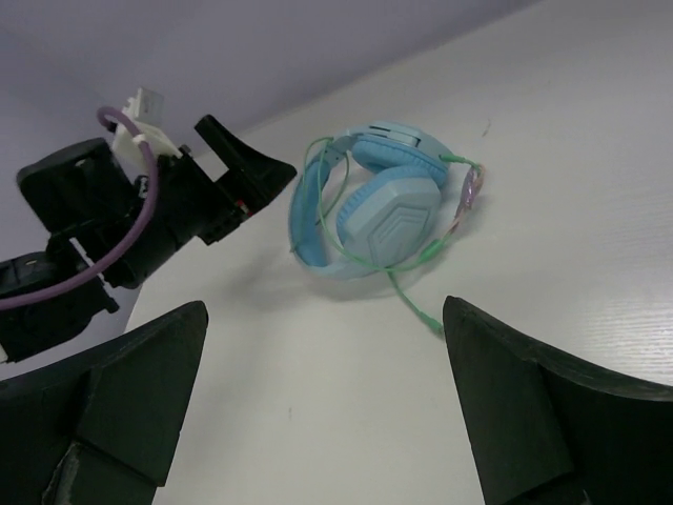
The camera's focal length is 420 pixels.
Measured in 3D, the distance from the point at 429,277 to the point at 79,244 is 31.6 cm.
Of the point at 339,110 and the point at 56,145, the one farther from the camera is the point at 56,145.
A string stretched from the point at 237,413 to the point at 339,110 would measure 47.1 cm.
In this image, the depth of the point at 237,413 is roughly 49.4 cm.
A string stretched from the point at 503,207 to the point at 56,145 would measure 79.2 cm.
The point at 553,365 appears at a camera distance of 8.5 cm.
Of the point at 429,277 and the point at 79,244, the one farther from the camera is the point at 429,277.
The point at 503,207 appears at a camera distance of 41.0 cm.
